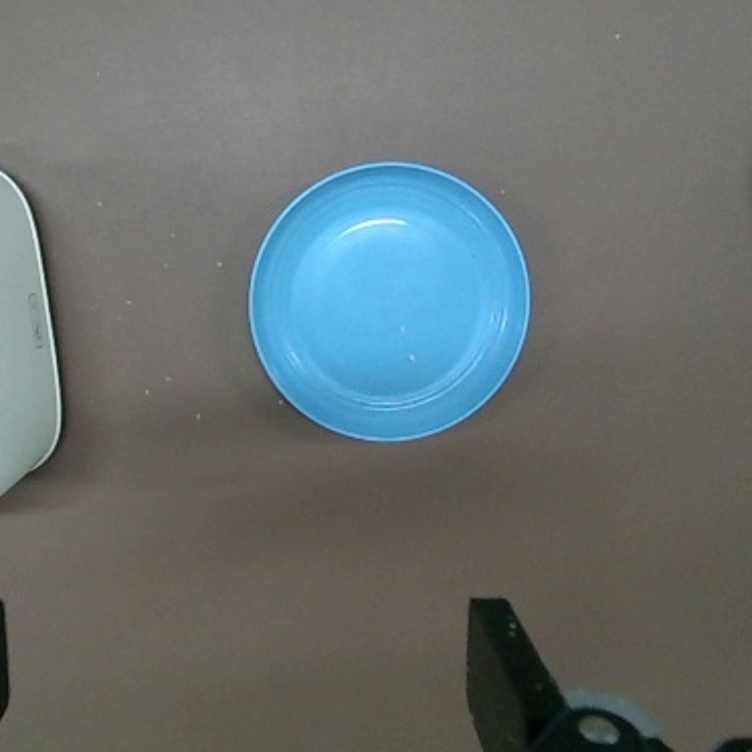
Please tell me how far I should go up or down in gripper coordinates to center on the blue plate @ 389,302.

Up by 0.039 meters

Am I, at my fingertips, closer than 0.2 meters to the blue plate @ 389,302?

No

